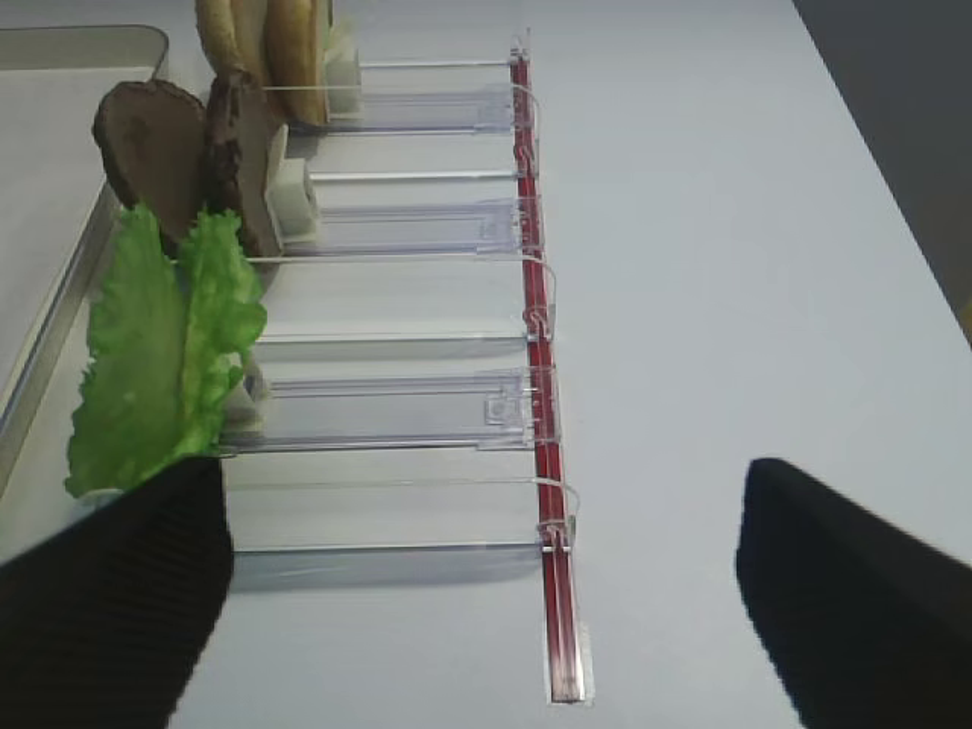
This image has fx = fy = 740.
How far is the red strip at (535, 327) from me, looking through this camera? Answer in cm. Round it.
approx. 35cm
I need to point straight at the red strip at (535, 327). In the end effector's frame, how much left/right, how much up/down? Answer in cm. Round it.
2cm to the right and 6cm down
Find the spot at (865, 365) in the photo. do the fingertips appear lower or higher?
lower
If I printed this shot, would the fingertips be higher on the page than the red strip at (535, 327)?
no
